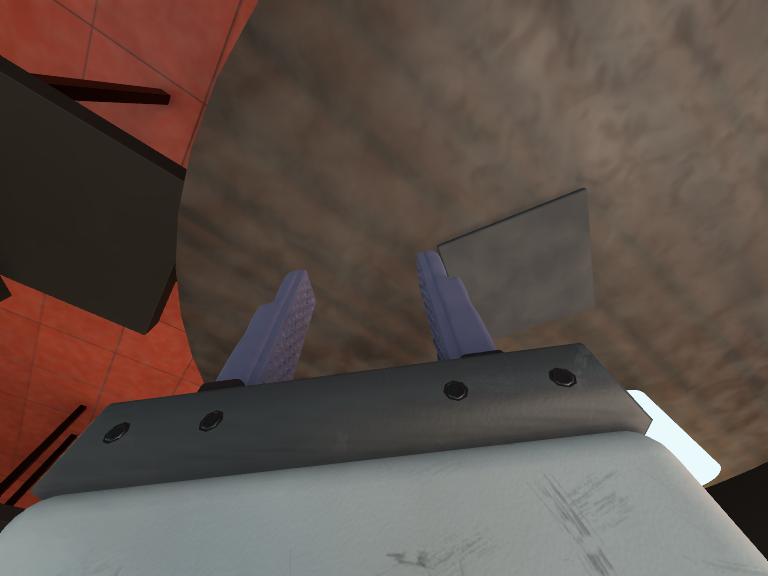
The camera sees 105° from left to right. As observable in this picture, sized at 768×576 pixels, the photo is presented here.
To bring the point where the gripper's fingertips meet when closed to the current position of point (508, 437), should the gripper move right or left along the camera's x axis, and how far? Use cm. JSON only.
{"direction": "right", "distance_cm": 3.1}

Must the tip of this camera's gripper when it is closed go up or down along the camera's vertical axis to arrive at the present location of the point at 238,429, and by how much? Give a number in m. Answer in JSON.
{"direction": "down", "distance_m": 0.033}

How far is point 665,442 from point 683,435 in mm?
25

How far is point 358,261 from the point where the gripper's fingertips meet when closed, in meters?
0.15

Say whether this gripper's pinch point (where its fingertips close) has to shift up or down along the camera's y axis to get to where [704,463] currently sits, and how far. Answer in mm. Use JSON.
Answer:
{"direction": "down", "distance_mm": 210}

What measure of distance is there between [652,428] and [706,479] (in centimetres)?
7.2

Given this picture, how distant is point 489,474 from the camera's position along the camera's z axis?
4.4 cm

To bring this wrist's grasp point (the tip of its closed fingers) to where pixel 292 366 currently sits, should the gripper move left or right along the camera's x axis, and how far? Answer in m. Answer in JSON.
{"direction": "left", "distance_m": 0.025}

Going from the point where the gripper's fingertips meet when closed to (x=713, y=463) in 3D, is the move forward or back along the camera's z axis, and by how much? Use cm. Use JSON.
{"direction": "forward", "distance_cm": 17.8}

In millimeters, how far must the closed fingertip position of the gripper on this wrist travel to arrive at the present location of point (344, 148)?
146

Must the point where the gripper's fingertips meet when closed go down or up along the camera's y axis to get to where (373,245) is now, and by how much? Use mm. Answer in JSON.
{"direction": "up", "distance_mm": 36}

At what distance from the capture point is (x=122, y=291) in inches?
24.54

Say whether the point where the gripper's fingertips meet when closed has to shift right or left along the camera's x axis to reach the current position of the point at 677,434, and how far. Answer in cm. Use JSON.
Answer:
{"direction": "right", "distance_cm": 35.4}

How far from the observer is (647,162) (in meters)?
0.26

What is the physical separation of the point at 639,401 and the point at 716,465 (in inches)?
3.30

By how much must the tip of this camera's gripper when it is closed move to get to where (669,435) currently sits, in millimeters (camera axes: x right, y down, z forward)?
(345, 178, 192)

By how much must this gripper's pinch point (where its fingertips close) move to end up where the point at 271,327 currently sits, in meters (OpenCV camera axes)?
(-0.031, 0.020, -0.044)

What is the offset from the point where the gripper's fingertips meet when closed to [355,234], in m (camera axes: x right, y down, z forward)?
(-0.017, -0.046, 0.131)

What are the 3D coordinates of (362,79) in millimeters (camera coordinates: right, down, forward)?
(-16, -157, 221)

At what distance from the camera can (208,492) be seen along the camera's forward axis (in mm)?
48
